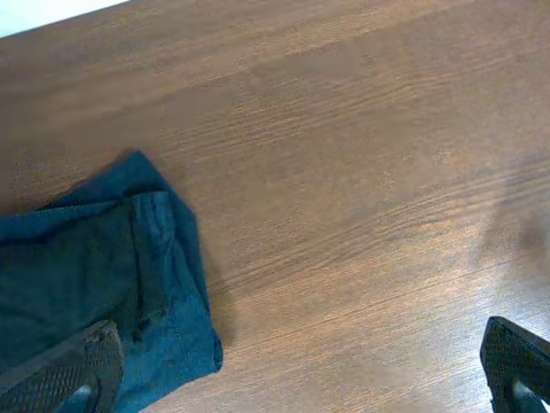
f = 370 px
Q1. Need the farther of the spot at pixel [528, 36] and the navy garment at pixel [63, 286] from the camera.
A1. spot at pixel [528, 36]

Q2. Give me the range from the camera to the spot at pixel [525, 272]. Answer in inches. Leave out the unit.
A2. 16.8

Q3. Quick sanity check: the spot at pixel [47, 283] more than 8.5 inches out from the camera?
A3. yes

